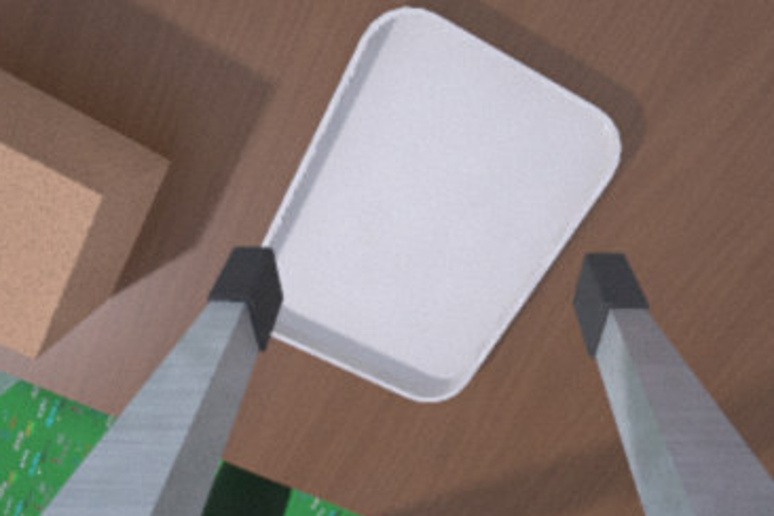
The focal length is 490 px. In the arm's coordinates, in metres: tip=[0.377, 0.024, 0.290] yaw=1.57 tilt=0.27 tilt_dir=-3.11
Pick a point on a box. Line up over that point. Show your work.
Box: pixel (3, 195)
Spot straight below the gripper: (434, 106)
Gap right in the image ≈ -0.243 m
Gap up in the image ≈ -0.043 m
Image right, in the arm's axes = (cos(yaw), sin(yaw)) = (cos(1.57), sin(1.57)) = (0.001, 1.000)
Image up, in the arm's axes = (-sin(yaw), cos(yaw)) = (-1.000, 0.001)
Move = gap right × image right + gap up × image up = -0.243 × (0.001, 1.000) + (-0.043) × (-1.000, 0.001) = (0.043, -0.243) m
New position = tip + move = (0.377, 0.024) + (0.043, -0.243) = (0.420, -0.219) m
Length of the move = √(0.043² + (-0.243)²) = 0.247 m
Lined up before moving (within 0.02 m)? 0.247 ≥ 0.02, so no
